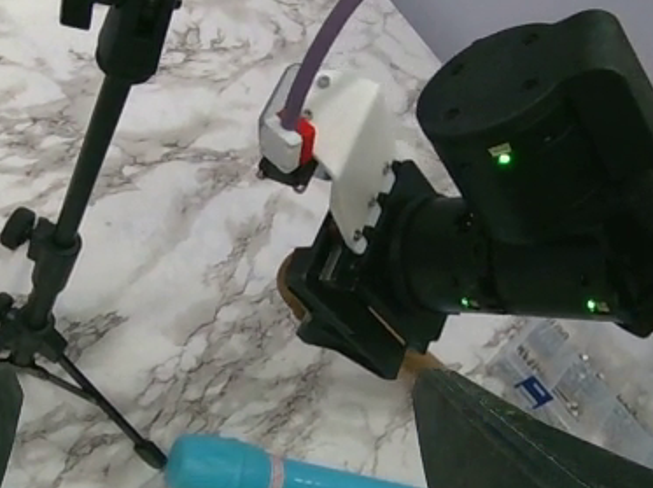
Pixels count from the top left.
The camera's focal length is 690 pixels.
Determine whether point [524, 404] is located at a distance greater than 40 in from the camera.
No.
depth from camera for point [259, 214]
Approximately 23.9 in.
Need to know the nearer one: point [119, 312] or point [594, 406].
Going with point [119, 312].
